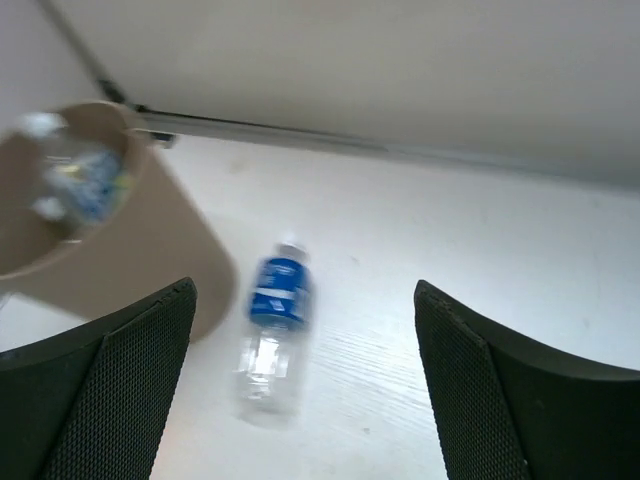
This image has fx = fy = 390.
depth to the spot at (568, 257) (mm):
445
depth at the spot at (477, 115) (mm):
504
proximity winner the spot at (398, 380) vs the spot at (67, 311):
spot at (67, 311)
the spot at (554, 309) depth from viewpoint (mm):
421
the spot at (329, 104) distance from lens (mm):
584
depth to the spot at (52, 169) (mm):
349
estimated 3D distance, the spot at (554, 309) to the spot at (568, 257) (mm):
68
